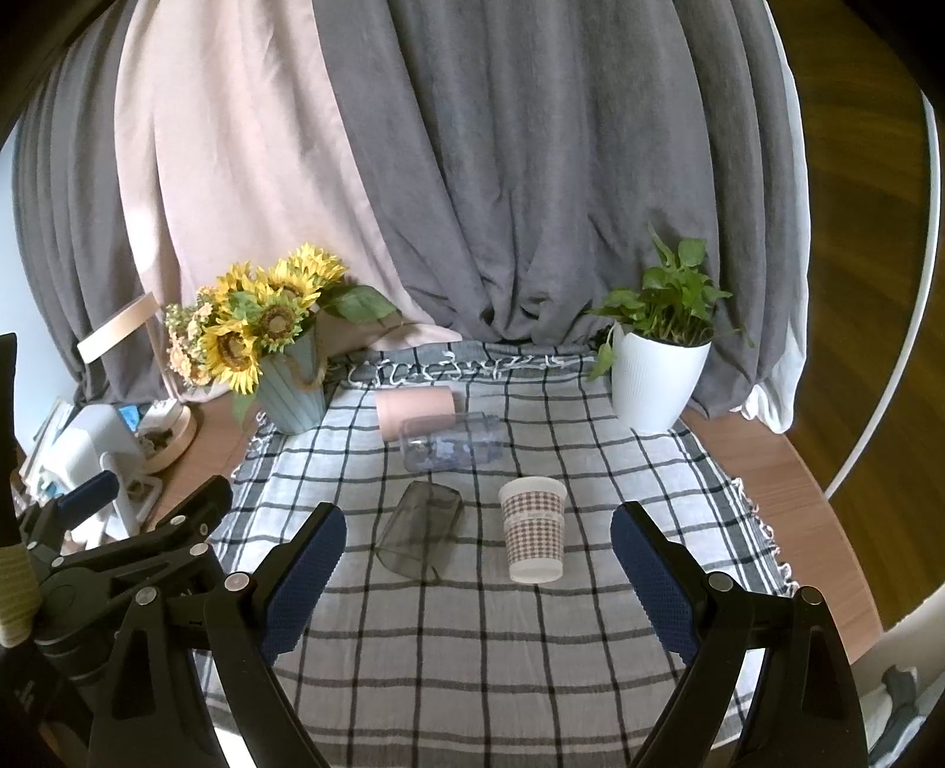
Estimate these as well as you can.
[INFO] which nearer the checked paper cup vs the cloth at (460, 670): cloth
[INFO] lens-to-white pot distance (meters): 0.419
[INFO] the checked paper cup width estimate (meters): 0.056
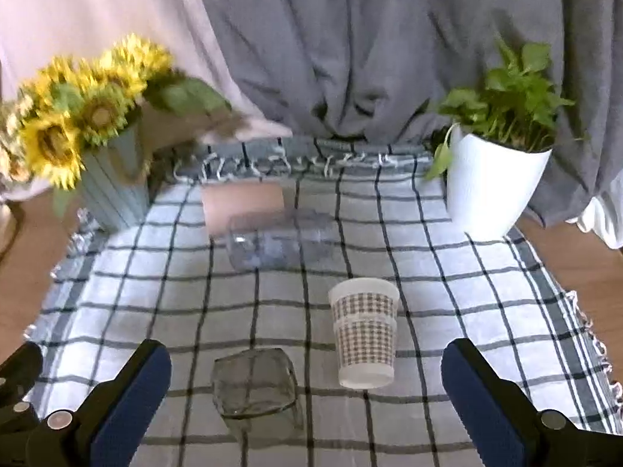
[INFO] which nearer the houndstooth paper cup vs the white plant pot: houndstooth paper cup
[INFO] the houndstooth paper cup width estimate (meters): 0.057
